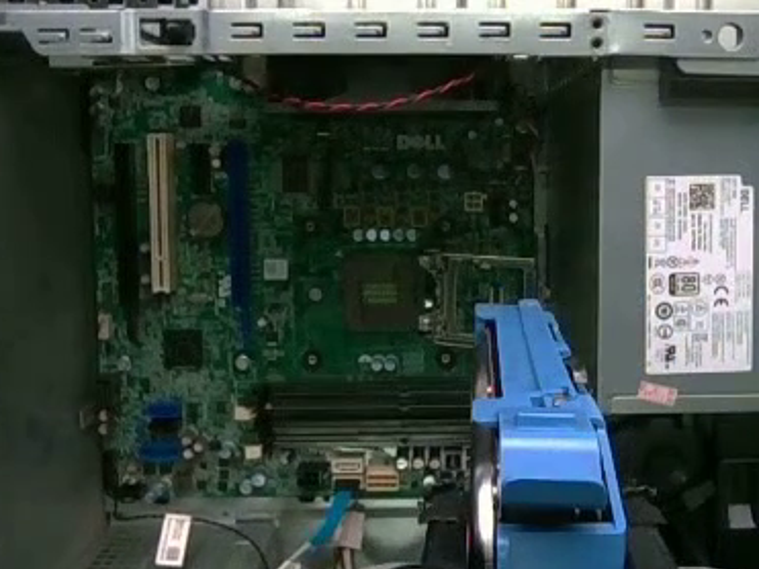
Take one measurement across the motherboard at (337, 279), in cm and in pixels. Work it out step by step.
Actual size ≈ 24.1 cm
Edge pixels: (97, 286), (537, 275)
Apparent size = √((537 − 97)² + (286 − 275)²) = 440 px
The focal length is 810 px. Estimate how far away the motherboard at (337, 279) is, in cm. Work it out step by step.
Distance = focal length × actual size ÷ apparent size = 810 × 24.1 ÷ 440 = 44.4 cm
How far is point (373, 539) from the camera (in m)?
0.469
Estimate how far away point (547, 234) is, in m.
0.449
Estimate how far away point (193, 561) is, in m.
0.420
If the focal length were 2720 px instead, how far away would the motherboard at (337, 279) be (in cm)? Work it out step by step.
Distance = focal length × actual size ÷ apparent size = 2720 × 24.1 ÷ 440 = 149.0 cm
